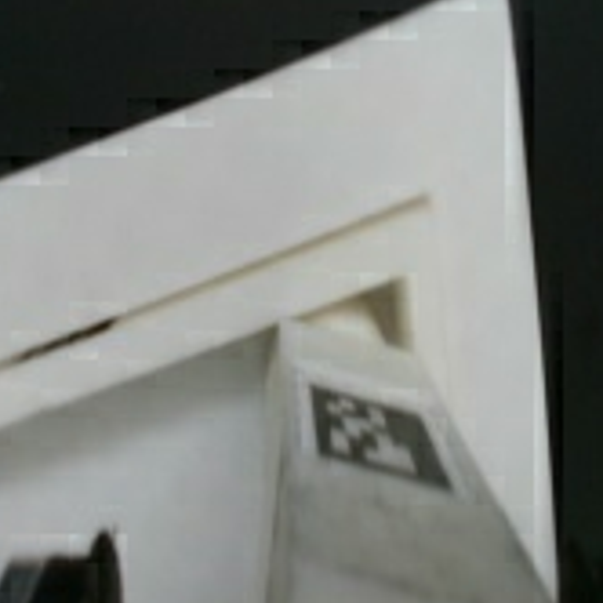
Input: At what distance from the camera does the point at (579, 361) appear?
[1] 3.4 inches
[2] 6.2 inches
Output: 2
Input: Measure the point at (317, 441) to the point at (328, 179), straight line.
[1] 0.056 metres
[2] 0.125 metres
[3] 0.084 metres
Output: 1
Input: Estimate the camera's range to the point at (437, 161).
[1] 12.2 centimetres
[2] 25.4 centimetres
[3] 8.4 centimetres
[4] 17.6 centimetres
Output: 1
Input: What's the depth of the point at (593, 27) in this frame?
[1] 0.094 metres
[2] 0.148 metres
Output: 2
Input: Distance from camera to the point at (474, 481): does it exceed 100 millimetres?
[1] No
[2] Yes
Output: 1
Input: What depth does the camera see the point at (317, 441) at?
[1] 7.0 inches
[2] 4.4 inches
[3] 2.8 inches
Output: 3
